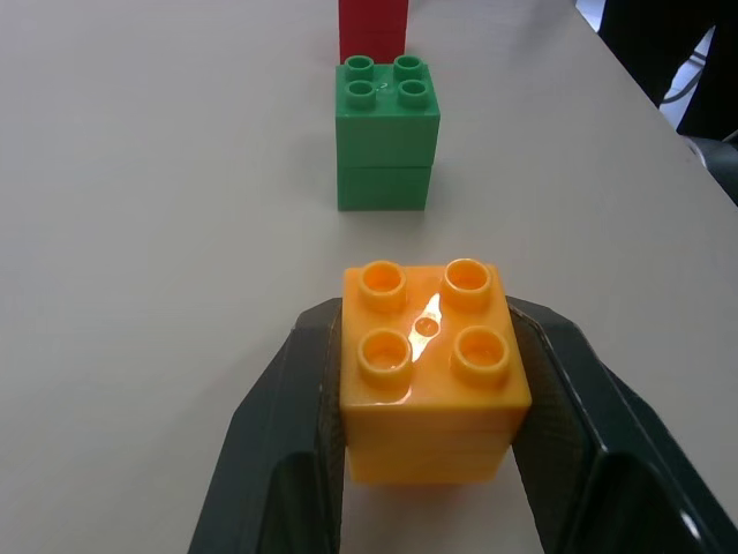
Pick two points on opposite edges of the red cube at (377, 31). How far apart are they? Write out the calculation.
Real size ≈ 3.0 cm
Endpoints: (339, 31), (405, 31)
Size in pixels = 405 - 339 = 66 px
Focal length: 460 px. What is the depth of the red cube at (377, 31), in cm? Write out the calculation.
Depth = focal length × real size / size in pixels = 460 × 3.0 / 66 = 20.9 cm
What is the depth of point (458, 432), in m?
0.078
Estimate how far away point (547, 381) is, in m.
0.069
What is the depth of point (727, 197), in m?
0.171
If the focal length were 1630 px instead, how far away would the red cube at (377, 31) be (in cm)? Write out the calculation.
Depth = focal length × real size / size in pixels = 1630 × 3.0 / 66 = 74.1 cm
